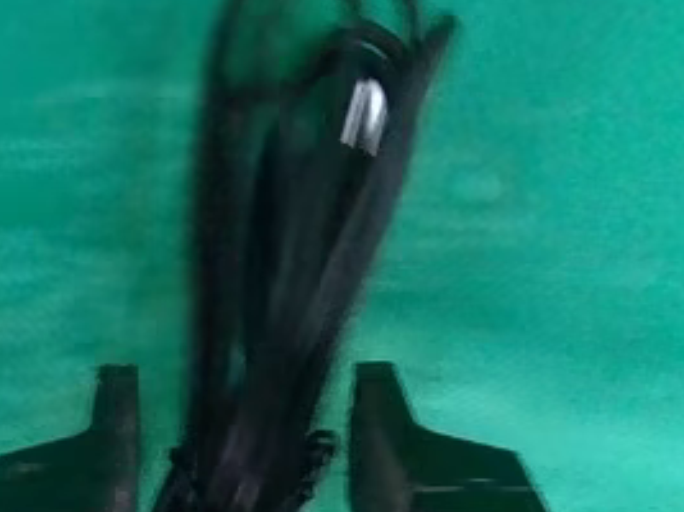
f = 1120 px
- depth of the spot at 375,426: 154 mm
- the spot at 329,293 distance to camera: 164 mm
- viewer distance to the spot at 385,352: 167 mm
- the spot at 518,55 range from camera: 165 mm
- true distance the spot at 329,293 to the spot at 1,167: 50 mm
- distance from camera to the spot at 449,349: 168 mm
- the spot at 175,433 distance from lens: 170 mm
